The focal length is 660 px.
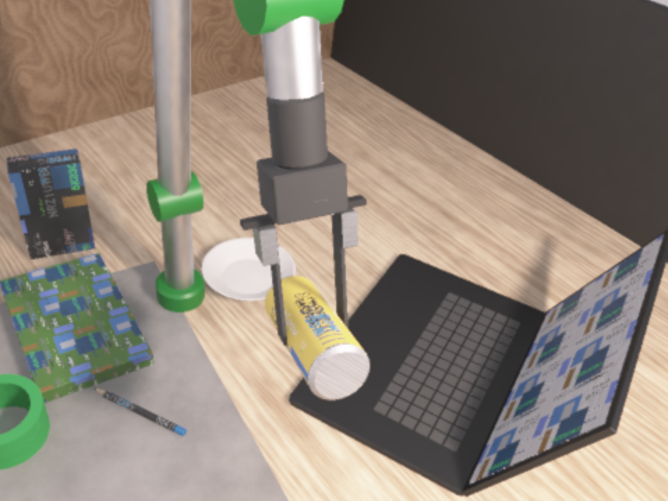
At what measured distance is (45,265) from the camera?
982 mm

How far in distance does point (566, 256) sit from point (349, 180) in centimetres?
39.9

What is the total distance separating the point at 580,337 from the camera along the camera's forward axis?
2.711 feet

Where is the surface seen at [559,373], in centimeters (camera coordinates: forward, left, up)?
(79.3, -26.3, -14.4)

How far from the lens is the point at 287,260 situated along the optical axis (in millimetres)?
1027

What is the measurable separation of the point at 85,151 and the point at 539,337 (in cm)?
86.6

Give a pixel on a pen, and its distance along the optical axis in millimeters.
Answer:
(142, 412), 789 millimeters

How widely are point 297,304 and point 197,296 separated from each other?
38.9 cm

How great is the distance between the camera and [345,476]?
0.771 m

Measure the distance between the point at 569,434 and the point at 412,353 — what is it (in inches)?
11.34

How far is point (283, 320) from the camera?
0.555 meters

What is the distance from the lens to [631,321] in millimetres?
744

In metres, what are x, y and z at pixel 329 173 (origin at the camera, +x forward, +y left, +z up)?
(0.500, 0.004, 0.057)

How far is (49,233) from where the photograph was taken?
3.189 ft

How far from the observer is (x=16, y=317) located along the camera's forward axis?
0.863 meters

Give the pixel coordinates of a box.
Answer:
(74,327)
